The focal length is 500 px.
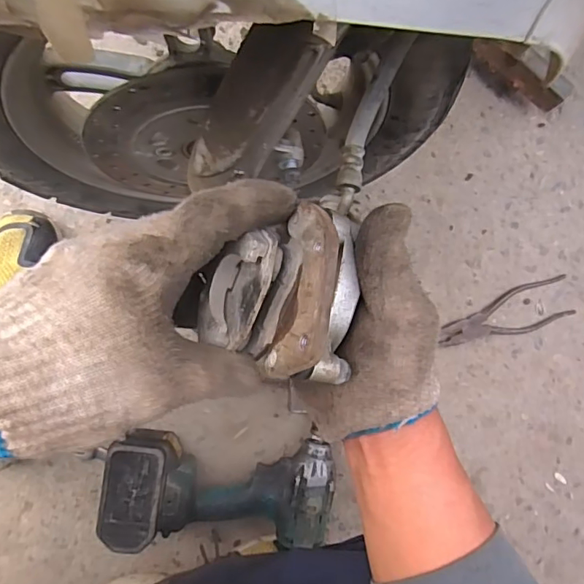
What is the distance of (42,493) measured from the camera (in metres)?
0.60

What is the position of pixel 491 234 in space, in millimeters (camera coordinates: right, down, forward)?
(254, -73, 635)

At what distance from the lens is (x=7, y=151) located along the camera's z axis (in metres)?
0.37

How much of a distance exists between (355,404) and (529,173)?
50.1cm

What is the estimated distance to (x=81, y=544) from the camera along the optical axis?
2.000 ft

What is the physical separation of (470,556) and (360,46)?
26.5 cm

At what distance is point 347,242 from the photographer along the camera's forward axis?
253 mm

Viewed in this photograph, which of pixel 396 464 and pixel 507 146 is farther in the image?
pixel 507 146

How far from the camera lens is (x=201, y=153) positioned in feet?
1.03

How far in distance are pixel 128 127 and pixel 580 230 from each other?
0.58 meters

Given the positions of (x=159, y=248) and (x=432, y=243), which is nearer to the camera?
(x=159, y=248)

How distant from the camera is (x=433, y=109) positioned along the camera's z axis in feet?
1.25

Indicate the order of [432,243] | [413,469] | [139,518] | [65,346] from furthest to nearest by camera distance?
[432,243]
[139,518]
[413,469]
[65,346]

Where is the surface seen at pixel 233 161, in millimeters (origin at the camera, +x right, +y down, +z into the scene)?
(-35, -78, 298)

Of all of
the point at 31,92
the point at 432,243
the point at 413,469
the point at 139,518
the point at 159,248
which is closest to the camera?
the point at 159,248

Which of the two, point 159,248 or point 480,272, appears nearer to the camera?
point 159,248

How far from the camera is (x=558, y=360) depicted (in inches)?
25.29

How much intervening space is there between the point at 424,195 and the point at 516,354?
0.774 feet

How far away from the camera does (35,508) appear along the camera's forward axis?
0.60 m

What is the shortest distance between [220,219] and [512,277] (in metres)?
0.52

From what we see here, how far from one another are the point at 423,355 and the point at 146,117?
0.23 meters

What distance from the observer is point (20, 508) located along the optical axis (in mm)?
603

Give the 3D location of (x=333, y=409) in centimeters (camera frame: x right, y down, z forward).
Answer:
(2.4, 6.7, 28.2)
